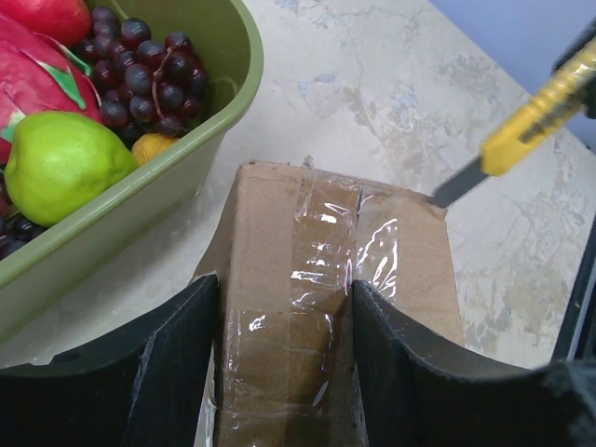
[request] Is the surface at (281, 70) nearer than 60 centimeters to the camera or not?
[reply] Yes.
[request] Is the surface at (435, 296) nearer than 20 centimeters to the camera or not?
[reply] Yes.
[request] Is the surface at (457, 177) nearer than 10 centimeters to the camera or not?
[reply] No.
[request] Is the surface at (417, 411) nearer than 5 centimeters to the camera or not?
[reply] No.
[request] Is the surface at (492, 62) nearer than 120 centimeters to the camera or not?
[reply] Yes.
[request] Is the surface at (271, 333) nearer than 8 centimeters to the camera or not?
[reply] No.
